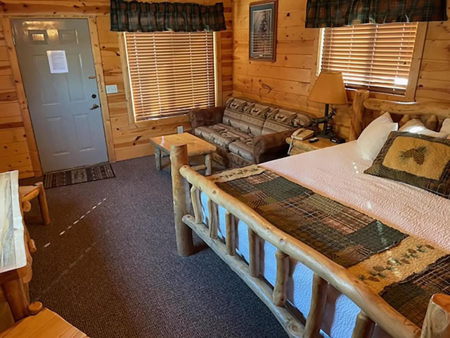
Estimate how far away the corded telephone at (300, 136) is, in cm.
349.6
